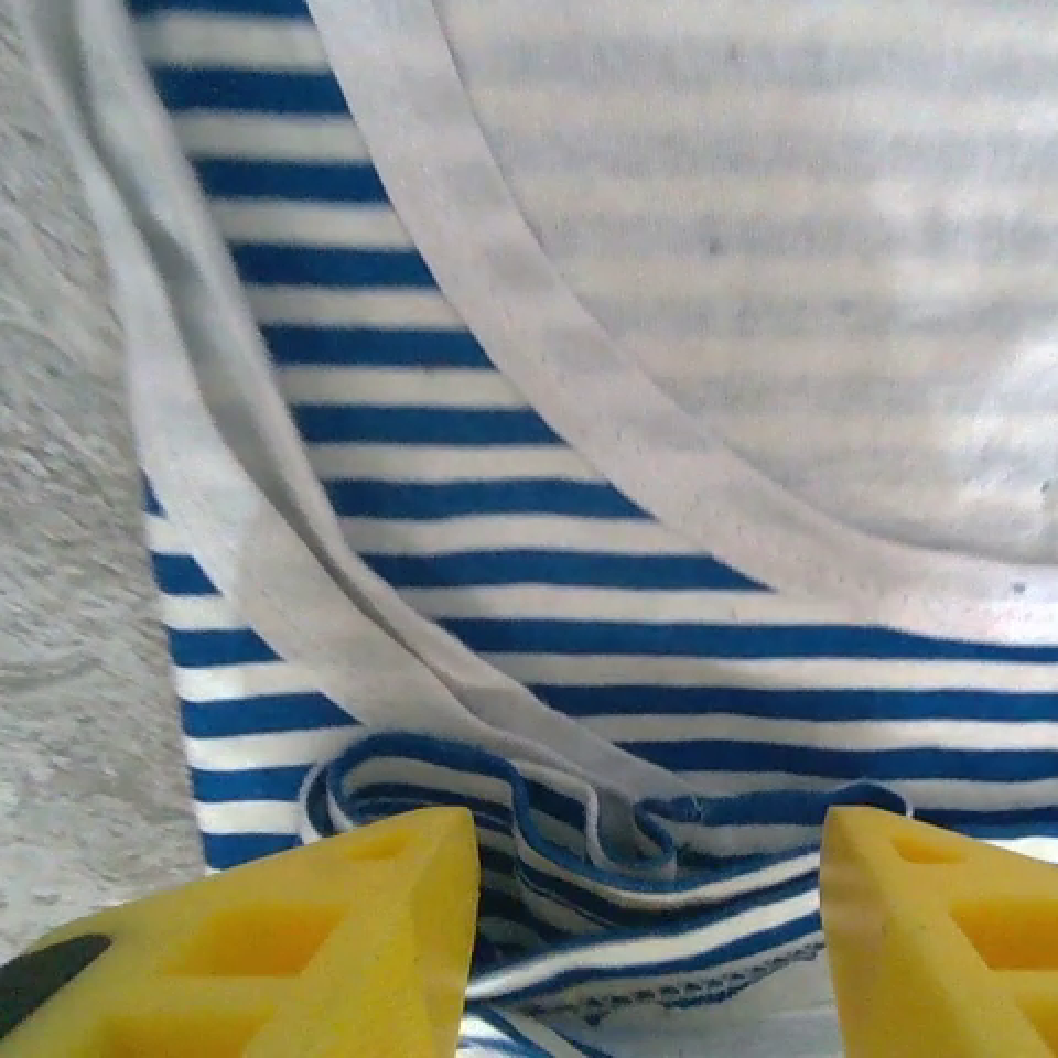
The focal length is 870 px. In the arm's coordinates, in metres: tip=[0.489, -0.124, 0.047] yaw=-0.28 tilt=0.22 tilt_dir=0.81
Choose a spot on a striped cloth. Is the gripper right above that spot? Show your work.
Striped cloth: at (428, 605)
Going straight down, the gripper lands at: (628, 730)
Gap right in the picture ≈ -0.025 m
Gap up in the picture ≈ 0.020 m
Picture right, in the arm's axes = (cos(yaw), sin(yaw)) = (cos(-0.28), sin(-0.28)) = (0.961, -0.276)
Picture up, in the arm's axes = (-sin(yaw), cos(yaw)) = (0.276, 0.961)
Move = gap right × picture right + gap up × picture up = -0.025 × (0.961, -0.276) + 0.020 × (0.276, 0.961) = (-0.019, 0.026) m
New position = tip + move = (0.489, -0.124) + (-0.019, 0.026) = (0.470, -0.098) m
Length of the move = √((-0.019)² + 0.026²) = 0.032 m
Lined up (within 0.02 m)? 0.032 ≥ 0.02, so no
